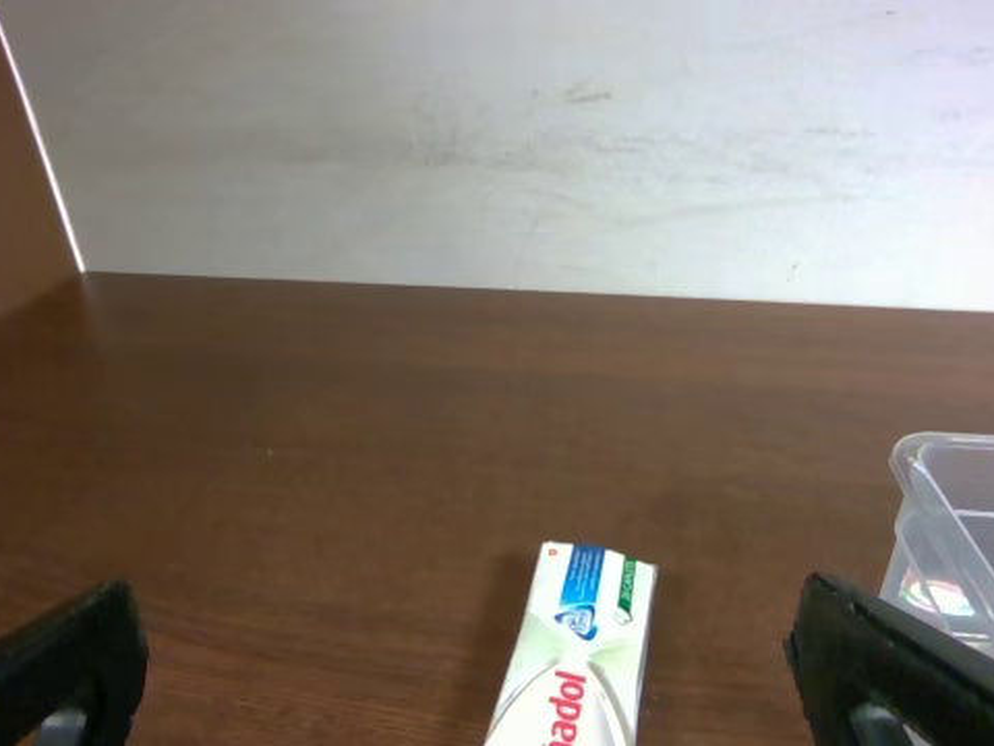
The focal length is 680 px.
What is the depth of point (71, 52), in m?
0.606
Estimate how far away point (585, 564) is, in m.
0.291
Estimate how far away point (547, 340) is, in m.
0.544
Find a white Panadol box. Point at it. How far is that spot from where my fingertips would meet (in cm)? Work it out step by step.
Where the fingertips would meet: at (468, 612), depth: about 9.5 cm
White Panadol box: at (570, 691), depth: about 23.9 cm
Forward = object depth - fingertip depth = 23.9 - 9.5 = 14.4 cm
Right of the fingertips: about 3.5 cm
Down from the fingertips: about 7.9 cm
Total distance = sqrt(forward^2 + right^2 + down^2) = sqrt(14.4^2 + 3.5^2 + 7.9^2) = 16.8 cm
